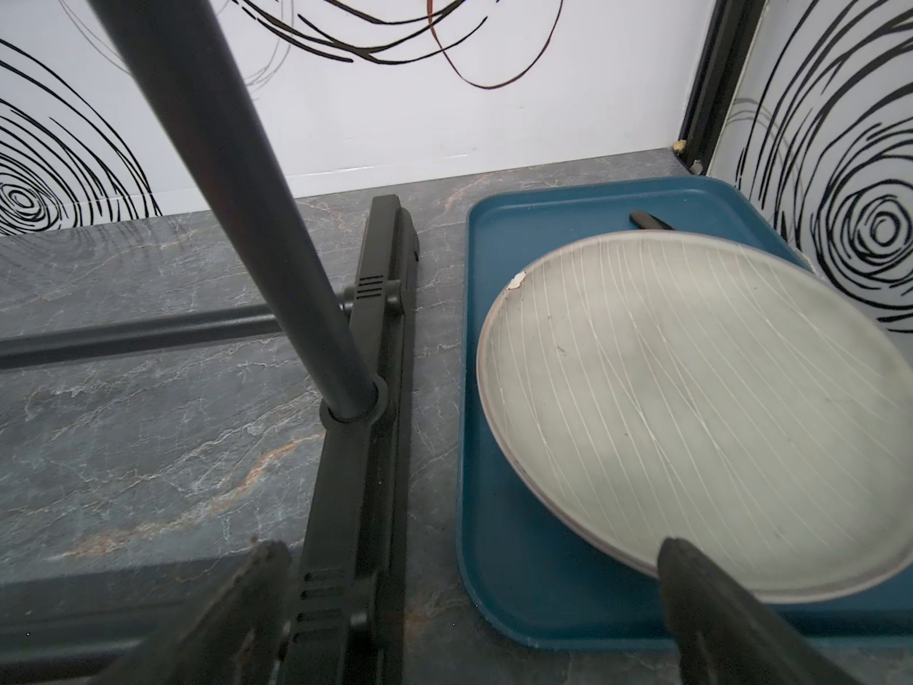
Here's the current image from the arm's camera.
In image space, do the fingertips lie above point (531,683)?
yes
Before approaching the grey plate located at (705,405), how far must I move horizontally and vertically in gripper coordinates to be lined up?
11.7 centimetres right, then 2.7 centimetres down
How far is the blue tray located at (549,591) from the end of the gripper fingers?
about 7.7 centimetres
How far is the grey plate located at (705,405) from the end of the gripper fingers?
about 15.6 centimetres
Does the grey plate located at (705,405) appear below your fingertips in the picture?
no
